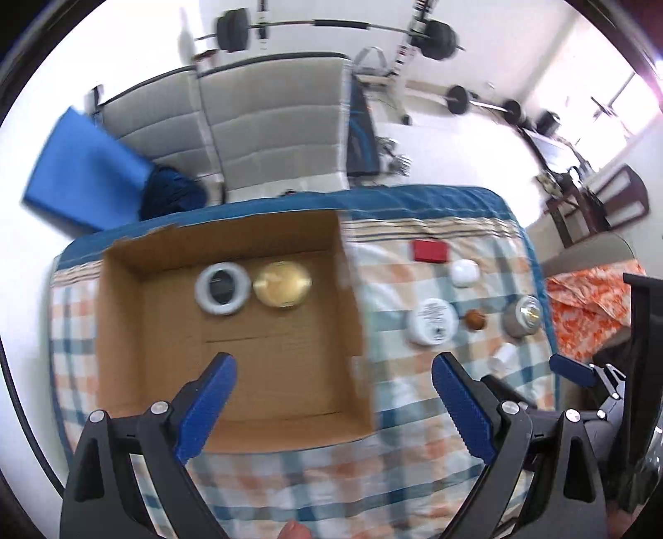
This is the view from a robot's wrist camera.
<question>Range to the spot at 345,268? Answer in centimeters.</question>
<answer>29 cm.</answer>
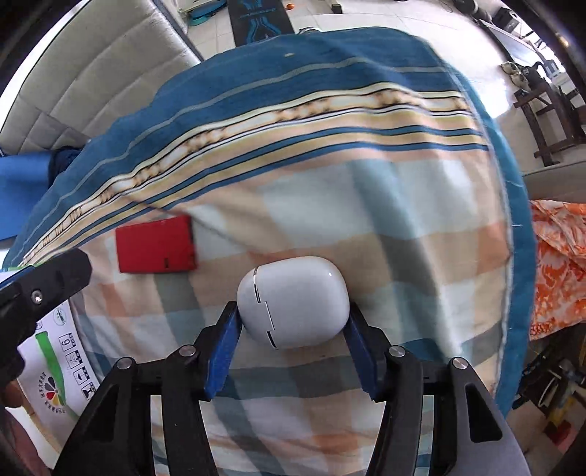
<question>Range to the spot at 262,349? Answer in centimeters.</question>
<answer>13 cm.</answer>
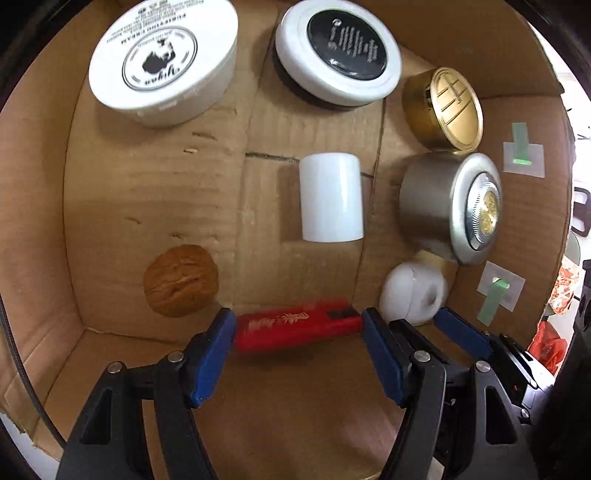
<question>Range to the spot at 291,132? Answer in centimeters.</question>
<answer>11 cm.</answer>
